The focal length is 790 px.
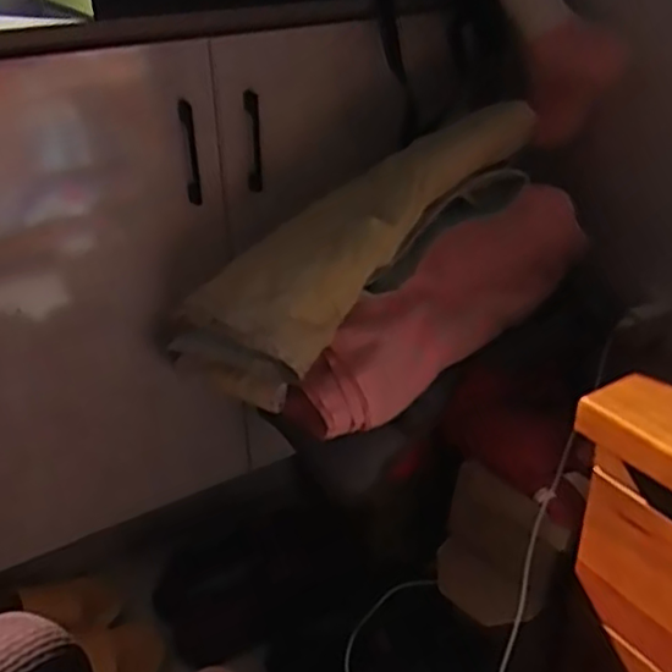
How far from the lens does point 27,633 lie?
1.716 feet

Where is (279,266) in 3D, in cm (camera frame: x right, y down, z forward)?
(-6.2, -7.5, 85.3)

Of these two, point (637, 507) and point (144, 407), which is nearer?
point (637, 507)

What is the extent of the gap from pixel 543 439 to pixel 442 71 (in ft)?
1.701

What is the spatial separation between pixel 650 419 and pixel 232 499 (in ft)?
2.358

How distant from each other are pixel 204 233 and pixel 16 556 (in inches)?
19.50

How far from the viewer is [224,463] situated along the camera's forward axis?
3.755 ft

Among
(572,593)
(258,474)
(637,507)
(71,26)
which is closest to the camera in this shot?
(637,507)

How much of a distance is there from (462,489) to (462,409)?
3.67 inches

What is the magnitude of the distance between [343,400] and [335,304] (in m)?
0.103

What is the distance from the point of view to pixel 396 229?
33.98 inches

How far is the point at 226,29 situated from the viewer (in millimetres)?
907

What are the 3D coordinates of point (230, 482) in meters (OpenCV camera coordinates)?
(-0.156, 0.216, 1.160)

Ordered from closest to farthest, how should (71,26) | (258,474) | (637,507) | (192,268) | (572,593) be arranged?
(637,507), (71,26), (572,593), (192,268), (258,474)

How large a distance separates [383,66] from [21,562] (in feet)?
2.618

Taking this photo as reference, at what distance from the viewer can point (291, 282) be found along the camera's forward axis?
83.1 cm

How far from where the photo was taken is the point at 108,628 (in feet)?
3.272

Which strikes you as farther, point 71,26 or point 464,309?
point 464,309

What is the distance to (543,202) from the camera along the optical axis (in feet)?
2.973

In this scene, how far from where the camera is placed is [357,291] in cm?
83.8

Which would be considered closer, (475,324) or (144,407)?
(475,324)

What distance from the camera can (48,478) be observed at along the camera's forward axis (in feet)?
3.384

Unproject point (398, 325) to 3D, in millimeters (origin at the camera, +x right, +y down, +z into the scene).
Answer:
(70, -12, 876)
